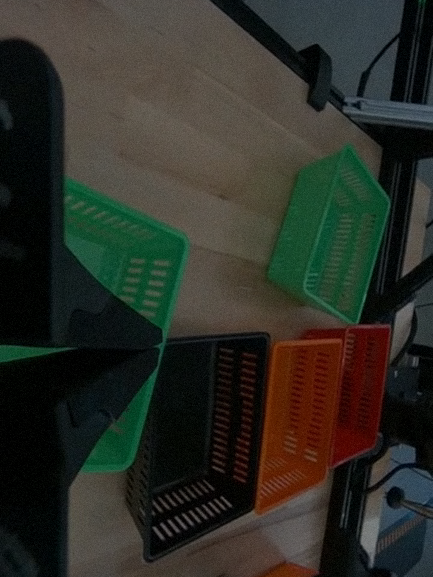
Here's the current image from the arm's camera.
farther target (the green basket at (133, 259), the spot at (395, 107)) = The spot at (395, 107)
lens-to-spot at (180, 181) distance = 31 cm
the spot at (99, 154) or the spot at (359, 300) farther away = The spot at (359, 300)
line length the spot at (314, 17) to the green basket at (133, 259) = 163 cm
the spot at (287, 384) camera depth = 43 cm
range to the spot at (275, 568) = 44 cm
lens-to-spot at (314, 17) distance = 150 cm
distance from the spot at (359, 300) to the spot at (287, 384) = 12 cm
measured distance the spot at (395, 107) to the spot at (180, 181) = 30 cm
